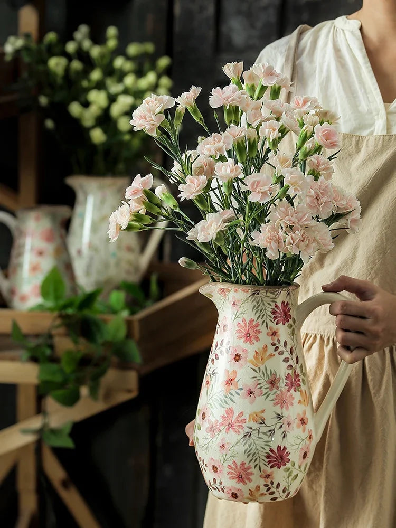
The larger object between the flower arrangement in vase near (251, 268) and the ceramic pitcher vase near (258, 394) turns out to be the flower arrangement in vase.
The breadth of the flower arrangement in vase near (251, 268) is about 0.30 m.
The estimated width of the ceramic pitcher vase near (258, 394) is 0.17 m.
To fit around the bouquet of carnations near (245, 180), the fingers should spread 0.30 m.
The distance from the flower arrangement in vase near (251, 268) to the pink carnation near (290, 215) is 0.13 m.
